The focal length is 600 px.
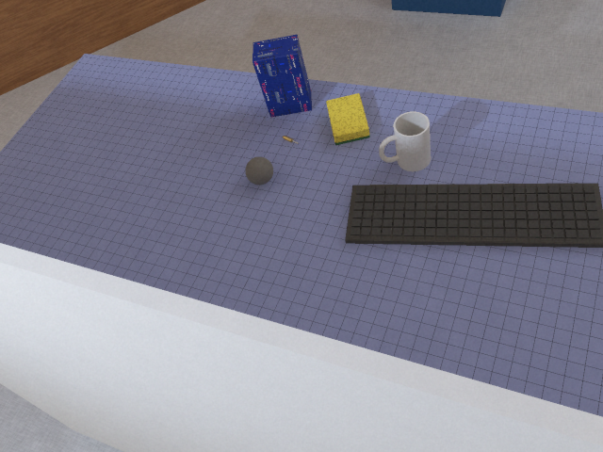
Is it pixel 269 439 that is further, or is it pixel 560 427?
pixel 269 439

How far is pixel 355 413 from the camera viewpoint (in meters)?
0.56

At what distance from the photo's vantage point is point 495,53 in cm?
257.7

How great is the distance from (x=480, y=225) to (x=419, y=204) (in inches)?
4.52

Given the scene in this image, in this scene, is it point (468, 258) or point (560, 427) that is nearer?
point (560, 427)

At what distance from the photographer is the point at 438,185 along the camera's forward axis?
1.11m

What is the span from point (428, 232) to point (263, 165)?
34.9 centimetres

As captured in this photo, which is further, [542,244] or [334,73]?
[334,73]

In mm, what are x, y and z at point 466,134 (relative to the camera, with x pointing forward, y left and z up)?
(1188, -329, 183)

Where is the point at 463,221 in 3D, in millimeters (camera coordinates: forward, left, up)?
(1047, -283, 7)

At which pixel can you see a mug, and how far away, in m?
(410, 146), 1.104 m

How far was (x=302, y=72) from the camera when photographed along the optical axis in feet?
4.07

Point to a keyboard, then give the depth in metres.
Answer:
[477, 215], 1.049 metres

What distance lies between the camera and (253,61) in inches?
47.67

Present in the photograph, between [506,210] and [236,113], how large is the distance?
0.64m

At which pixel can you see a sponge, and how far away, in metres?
(348, 119), 1.241 metres

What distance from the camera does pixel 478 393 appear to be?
43.6 cm

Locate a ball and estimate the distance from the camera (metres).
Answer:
(259,170), 1.175 metres

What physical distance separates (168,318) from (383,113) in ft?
2.78

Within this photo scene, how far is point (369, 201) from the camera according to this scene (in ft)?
3.66

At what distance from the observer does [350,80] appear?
2660mm
